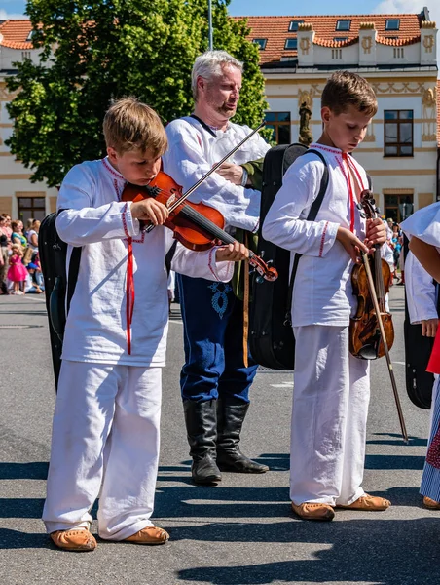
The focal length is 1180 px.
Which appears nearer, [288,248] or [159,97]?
[288,248]

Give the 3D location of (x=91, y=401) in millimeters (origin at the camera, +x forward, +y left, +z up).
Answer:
(4488, 492, -414)

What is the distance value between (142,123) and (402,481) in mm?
2509

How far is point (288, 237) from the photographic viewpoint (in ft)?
16.4

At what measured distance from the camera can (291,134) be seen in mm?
52438

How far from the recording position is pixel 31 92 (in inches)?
1476

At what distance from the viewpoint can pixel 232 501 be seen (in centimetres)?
541

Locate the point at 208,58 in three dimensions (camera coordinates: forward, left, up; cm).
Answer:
(591, 6, 117)

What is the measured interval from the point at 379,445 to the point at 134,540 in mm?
2828

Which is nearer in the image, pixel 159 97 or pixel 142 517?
pixel 142 517

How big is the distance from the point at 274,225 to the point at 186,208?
62 cm

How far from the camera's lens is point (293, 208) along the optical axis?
505 centimetres

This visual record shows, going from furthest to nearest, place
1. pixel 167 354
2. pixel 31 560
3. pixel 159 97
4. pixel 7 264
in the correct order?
pixel 159 97, pixel 7 264, pixel 167 354, pixel 31 560

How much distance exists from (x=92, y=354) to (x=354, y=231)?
4.49 ft

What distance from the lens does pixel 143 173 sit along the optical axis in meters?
4.53

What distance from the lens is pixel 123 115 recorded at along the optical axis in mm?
4469

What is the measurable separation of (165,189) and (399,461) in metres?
2.68

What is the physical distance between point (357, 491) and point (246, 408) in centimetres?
123

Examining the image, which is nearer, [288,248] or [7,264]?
[288,248]

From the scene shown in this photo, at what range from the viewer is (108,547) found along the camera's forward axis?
453cm

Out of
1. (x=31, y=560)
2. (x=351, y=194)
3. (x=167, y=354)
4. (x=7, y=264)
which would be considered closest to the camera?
(x=31, y=560)

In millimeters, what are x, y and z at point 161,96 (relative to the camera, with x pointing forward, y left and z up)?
(36031, 1803, 6006)

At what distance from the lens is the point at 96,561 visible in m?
4.30
